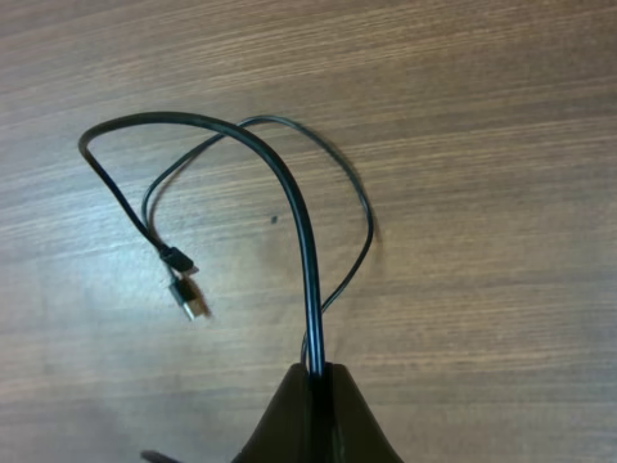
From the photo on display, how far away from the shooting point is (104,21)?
32.2 cm

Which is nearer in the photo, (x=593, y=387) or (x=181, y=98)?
(x=593, y=387)

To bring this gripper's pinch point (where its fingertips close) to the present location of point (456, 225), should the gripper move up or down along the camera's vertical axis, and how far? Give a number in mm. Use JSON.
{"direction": "up", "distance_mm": 38}

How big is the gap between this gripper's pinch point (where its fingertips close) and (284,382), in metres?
0.016

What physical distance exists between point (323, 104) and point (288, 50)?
4.8 centimetres

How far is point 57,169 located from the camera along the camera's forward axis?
0.320 meters

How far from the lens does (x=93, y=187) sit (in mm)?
313

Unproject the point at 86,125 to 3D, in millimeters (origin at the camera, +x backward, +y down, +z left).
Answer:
(-318, -80, 168)

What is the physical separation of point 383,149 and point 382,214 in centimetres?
4.3

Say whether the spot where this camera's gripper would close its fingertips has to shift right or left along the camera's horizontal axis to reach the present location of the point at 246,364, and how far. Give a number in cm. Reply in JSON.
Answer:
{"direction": "left", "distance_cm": 4.4}

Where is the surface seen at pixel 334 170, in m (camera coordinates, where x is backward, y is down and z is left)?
(-0.280, -0.041, -0.018)

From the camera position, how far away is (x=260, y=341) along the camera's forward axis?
280 millimetres

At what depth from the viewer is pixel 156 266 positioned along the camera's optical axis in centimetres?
29.9

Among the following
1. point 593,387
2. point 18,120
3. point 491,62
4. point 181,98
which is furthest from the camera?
point 18,120

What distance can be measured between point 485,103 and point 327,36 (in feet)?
0.381

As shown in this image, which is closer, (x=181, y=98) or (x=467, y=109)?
(x=467, y=109)

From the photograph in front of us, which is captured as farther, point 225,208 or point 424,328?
point 225,208

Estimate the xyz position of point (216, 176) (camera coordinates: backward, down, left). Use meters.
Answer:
(-0.295, -0.038, 0.064)

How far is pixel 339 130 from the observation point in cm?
28.1

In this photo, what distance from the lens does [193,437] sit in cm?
28.4

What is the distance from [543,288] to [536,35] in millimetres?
162

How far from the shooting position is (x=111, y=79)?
317 millimetres

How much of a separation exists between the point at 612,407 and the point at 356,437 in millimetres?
257

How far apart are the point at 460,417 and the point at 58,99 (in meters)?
0.366

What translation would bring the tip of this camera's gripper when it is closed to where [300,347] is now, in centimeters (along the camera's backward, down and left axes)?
(-18.1, 4.2, 0.8)

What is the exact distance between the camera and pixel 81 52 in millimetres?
324

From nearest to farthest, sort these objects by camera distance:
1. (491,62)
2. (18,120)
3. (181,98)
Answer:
(491,62) → (181,98) → (18,120)
